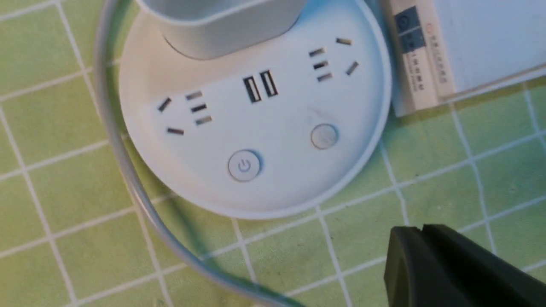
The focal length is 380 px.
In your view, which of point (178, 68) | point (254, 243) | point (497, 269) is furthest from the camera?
point (254, 243)

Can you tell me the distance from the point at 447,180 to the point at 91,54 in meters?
0.215

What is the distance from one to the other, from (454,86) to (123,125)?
172 mm

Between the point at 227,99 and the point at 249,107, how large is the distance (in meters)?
0.011

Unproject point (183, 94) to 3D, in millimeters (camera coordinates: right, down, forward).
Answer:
(-44, -31, 186)

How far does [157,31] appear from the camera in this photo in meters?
0.183

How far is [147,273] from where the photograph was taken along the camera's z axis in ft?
0.715

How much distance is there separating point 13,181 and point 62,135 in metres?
0.036

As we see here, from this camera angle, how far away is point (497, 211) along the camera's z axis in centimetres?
23.6

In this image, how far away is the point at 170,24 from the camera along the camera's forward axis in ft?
0.431

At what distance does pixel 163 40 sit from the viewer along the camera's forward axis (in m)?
0.183

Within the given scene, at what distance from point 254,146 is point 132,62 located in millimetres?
71

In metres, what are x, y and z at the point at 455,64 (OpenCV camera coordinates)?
(0.088, -0.046, 0.189)

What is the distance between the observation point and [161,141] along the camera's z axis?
0.188m

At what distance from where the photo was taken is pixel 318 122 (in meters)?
0.194

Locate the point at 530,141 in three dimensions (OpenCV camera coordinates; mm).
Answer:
(156, -10, 237)

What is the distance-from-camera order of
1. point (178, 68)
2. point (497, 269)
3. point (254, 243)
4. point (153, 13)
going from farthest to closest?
point (254, 243) > point (178, 68) > point (153, 13) > point (497, 269)

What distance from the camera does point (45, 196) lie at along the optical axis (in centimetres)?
21.3

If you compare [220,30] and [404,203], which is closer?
[220,30]

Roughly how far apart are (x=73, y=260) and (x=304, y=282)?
0.131m

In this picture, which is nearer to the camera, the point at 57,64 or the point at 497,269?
the point at 497,269

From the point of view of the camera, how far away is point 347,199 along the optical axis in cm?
22.6

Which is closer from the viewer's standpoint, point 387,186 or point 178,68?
point 178,68
